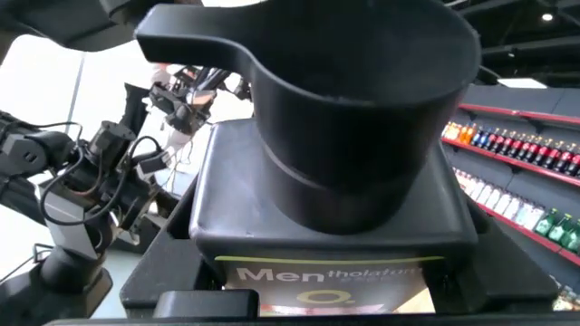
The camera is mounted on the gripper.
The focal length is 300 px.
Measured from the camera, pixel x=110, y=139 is 17.3 inches away.
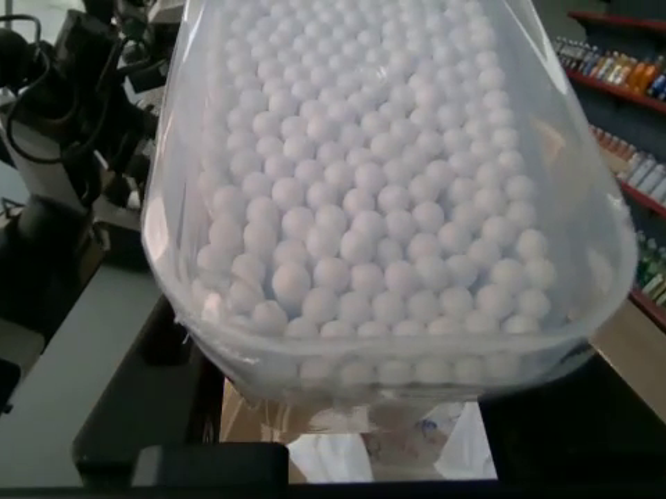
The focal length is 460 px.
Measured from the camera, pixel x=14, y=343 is 16.5 inches away.
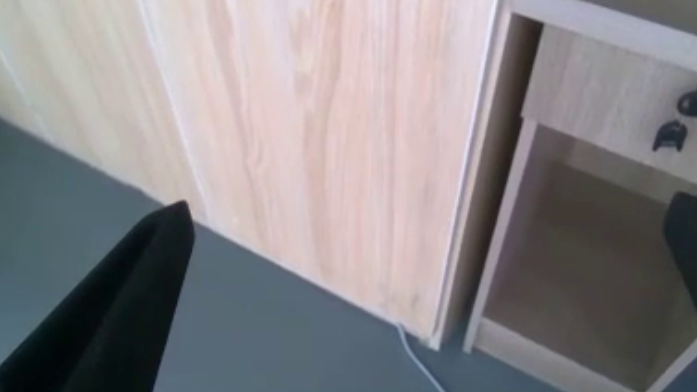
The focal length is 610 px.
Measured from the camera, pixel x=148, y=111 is 36.4 inches away.
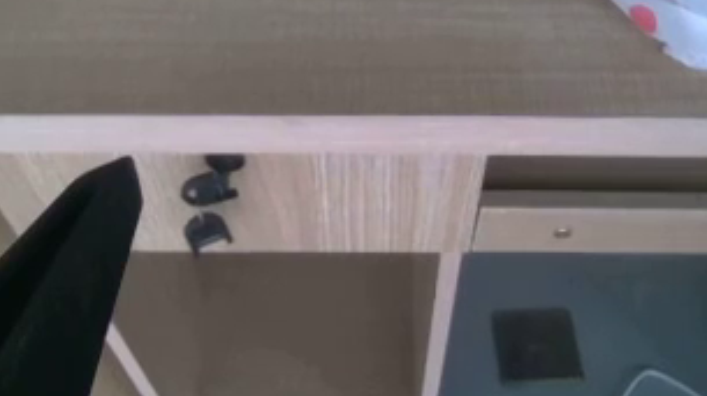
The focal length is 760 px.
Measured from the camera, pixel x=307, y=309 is 37.2 inches away.
